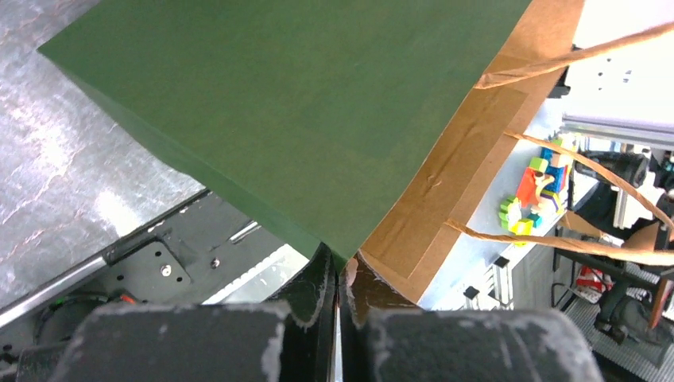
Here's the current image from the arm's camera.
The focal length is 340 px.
### What's the range from the camera to the spot at pixel x=328, y=298?
around 77 mm

### please estimate depth for the spot at pixel x=111, y=123
around 307 mm

### Find the real distance, not the image one, between the spot at pixel x=111, y=123 and the spot at pixel x=527, y=224.
around 810 mm

